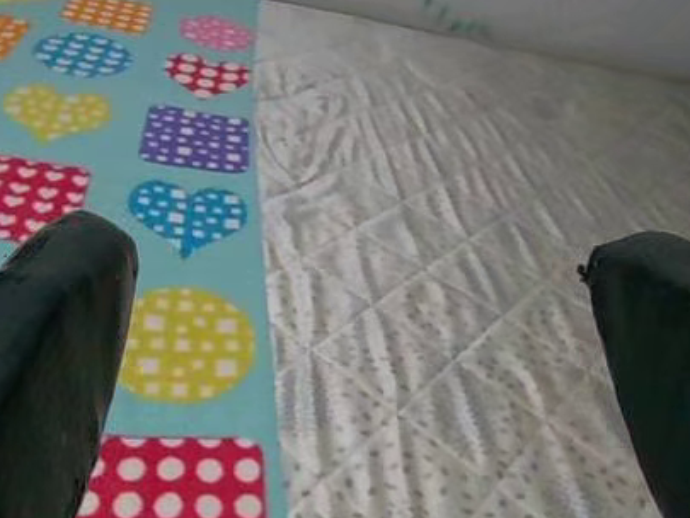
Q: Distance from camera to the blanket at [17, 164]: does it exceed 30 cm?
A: Yes.
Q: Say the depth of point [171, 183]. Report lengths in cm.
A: The depth is 77.7 cm.
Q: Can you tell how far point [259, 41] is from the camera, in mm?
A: Roughly 1129 mm from the viewpoint.
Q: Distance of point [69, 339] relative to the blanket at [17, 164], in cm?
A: 74.1 cm or so.
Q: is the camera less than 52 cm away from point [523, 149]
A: No.
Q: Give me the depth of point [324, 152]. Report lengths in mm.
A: It's about 912 mm away.
